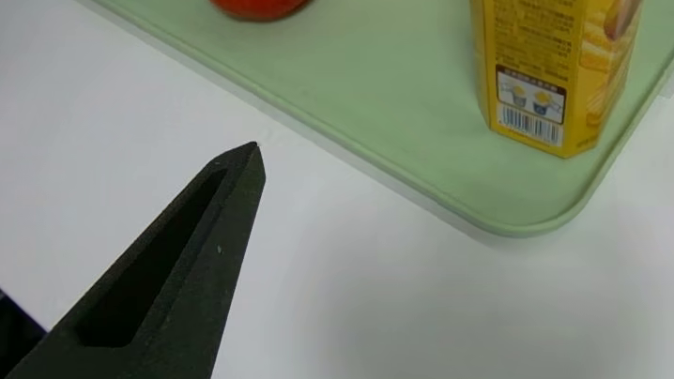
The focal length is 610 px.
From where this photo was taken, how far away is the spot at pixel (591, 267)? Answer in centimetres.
24.3 cm.
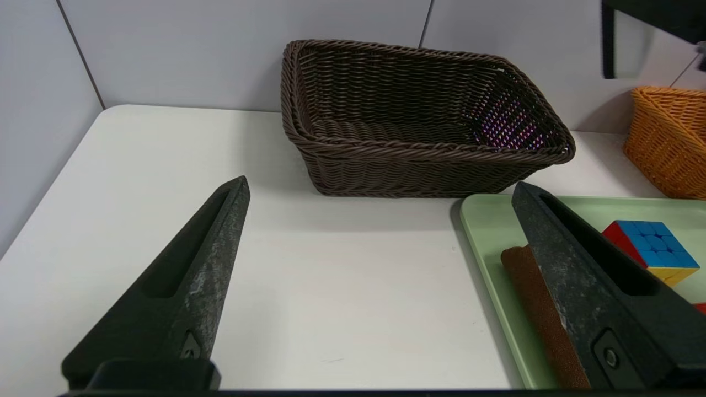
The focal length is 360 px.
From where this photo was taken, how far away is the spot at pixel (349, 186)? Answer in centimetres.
38.2 cm.
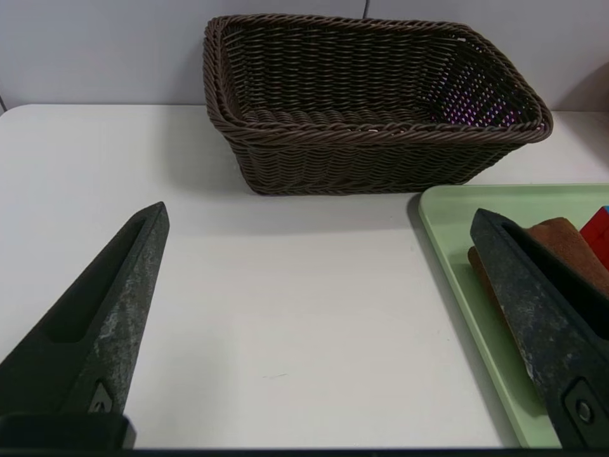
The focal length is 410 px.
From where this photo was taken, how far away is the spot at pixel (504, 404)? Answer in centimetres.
27.9 cm.
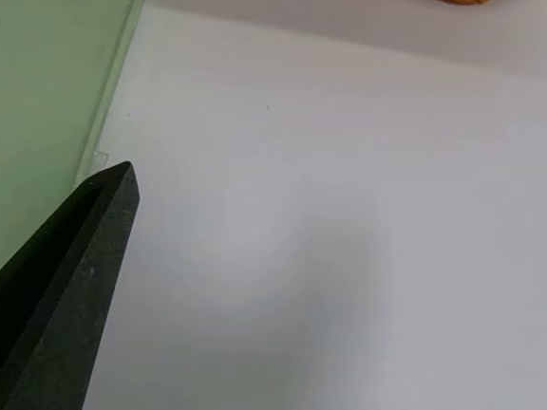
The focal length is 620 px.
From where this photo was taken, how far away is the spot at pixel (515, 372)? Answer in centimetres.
24.3 cm.
